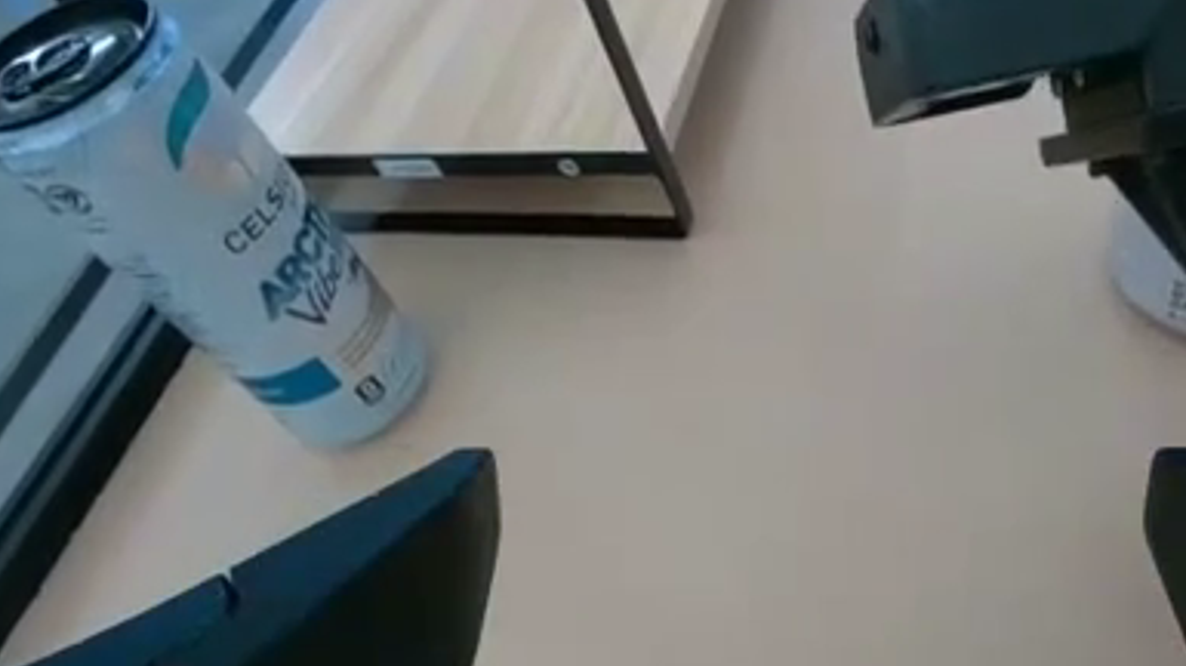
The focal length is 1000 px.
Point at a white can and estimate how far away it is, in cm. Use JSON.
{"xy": [112, 121], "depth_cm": 24.8}
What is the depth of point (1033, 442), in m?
0.299
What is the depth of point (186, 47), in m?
0.266
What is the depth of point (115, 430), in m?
0.381
